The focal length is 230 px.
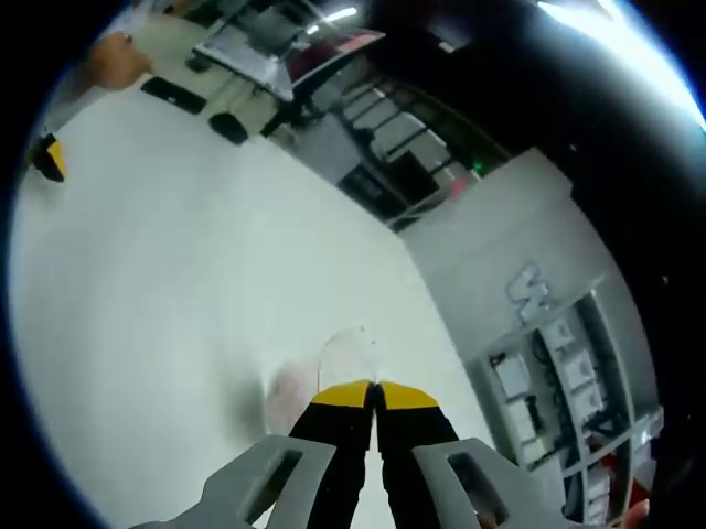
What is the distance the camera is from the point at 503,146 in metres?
2.618

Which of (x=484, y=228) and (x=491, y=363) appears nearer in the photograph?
(x=491, y=363)

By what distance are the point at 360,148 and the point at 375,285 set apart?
2.012 m

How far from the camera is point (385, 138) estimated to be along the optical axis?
373.5cm

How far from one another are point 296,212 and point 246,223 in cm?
14.4

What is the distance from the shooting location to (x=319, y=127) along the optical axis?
7.621 ft

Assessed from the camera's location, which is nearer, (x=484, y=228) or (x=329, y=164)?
(x=329, y=164)

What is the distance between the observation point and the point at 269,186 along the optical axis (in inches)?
15.55

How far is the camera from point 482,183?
2.495m

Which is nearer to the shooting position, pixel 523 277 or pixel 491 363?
pixel 491 363

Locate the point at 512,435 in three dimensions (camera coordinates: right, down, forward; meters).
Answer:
(1.355, 1.519, 1.468)

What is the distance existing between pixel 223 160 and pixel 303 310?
0.953 feet

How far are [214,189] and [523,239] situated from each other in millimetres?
2826

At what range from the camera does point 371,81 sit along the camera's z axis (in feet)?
12.522

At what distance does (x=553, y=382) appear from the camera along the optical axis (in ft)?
5.575

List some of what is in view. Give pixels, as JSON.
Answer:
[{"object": "bag", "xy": [321, 380]}]

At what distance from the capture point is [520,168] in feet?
7.475

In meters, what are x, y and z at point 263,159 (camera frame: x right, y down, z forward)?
(-0.222, -0.244, 0.423)
